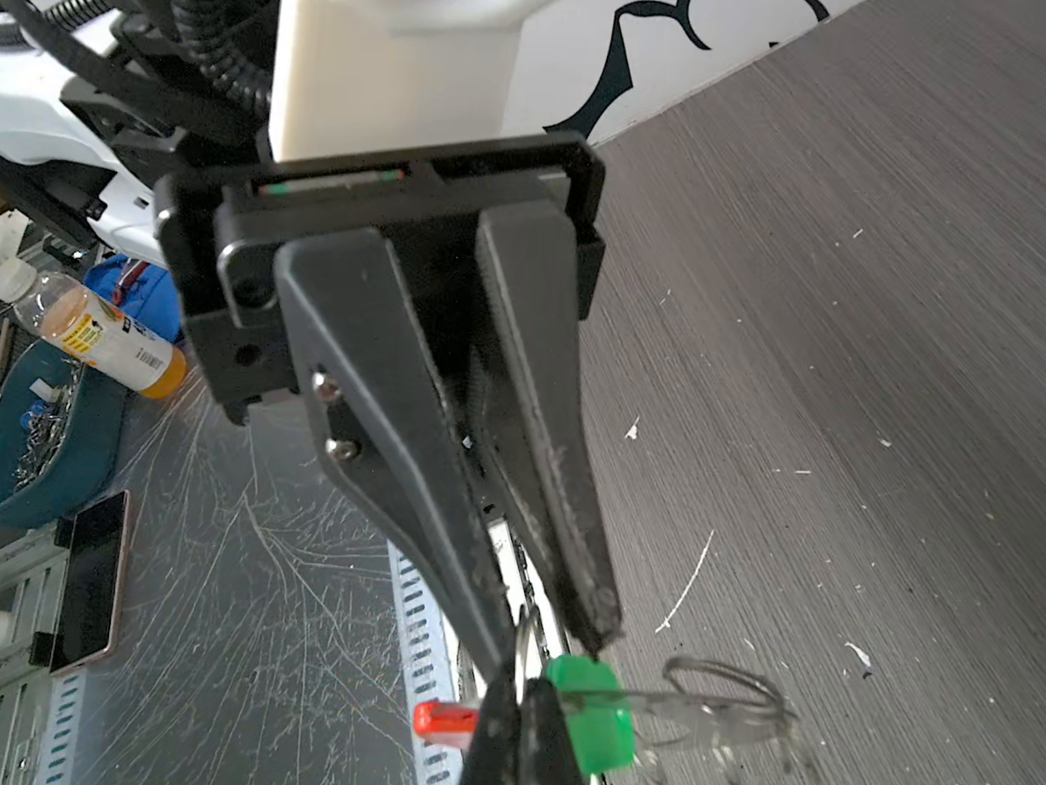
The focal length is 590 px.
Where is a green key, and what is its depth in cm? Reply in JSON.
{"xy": [591, 715], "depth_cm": 10.6}
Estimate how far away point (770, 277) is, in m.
0.506
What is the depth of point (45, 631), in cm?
60.0
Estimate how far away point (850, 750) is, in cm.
34.5
